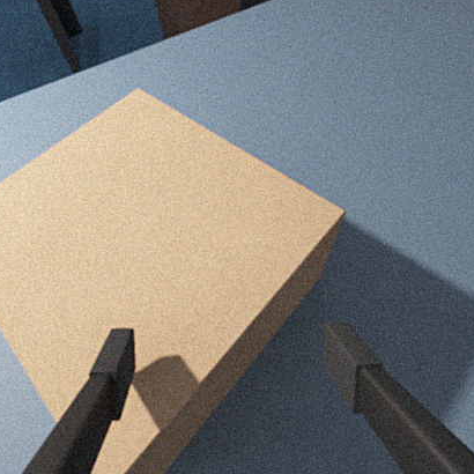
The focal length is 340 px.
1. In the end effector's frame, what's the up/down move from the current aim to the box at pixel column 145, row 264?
About 0.021 metres up.
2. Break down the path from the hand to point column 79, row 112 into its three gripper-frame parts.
To get to point column 79, row 112: 0.142 metres left, 0.116 metres up and 0.256 metres forward.
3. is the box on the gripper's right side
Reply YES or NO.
NO
